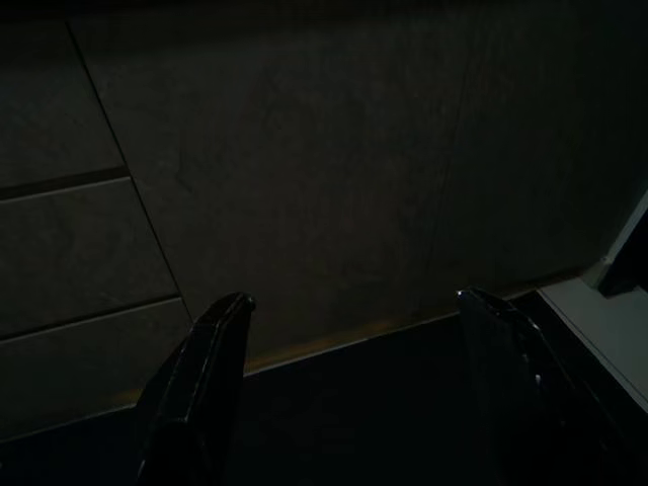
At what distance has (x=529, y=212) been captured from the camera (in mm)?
823

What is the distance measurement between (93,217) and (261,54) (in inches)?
12.13

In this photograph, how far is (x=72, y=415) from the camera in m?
0.82

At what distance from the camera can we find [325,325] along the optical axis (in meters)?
0.86

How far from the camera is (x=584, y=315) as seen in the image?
1.00 meters

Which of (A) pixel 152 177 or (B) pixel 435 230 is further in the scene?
(B) pixel 435 230

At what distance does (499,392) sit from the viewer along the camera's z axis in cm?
8.5

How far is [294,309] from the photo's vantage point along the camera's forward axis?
2.609ft

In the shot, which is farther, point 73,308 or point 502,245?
point 502,245

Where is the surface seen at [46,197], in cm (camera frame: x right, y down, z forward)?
(-35.4, -4.7, 50.7)

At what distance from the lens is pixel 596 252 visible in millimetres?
1020

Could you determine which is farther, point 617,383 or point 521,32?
point 617,383

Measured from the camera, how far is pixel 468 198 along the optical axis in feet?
2.44

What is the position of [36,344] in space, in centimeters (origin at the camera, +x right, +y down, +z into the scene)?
(-47.6, 17.8, 65.8)

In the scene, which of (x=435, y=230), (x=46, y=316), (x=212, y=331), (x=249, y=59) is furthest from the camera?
(x=435, y=230)

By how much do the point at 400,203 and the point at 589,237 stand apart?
1.845 ft

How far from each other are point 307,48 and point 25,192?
386 mm

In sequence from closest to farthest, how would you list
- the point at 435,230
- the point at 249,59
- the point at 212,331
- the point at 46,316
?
the point at 212,331 < the point at 249,59 < the point at 46,316 < the point at 435,230

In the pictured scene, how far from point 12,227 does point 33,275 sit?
0.09 metres

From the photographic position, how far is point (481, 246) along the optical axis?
847 mm

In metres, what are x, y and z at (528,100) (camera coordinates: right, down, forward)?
(0.311, -0.211, 0.640)

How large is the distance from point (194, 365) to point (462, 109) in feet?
2.03

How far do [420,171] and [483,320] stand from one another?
595mm
